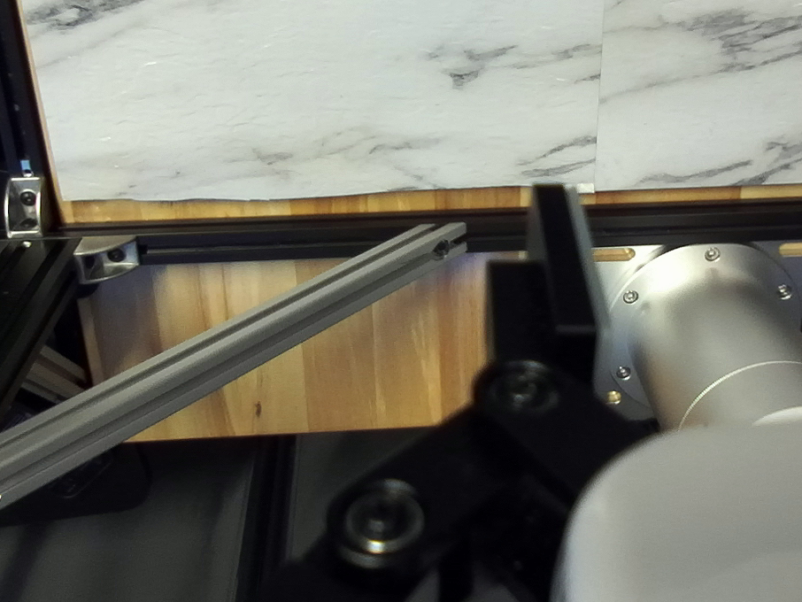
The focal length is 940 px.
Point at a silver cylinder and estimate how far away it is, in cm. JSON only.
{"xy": [731, 367], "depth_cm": 46.4}
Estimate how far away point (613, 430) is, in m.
0.096
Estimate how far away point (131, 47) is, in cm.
49.6
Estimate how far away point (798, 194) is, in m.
0.563
